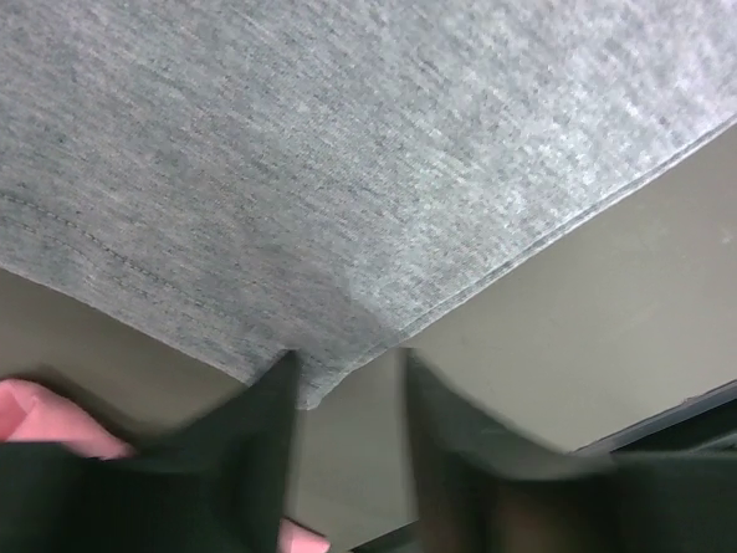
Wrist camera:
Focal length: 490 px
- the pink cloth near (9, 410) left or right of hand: left
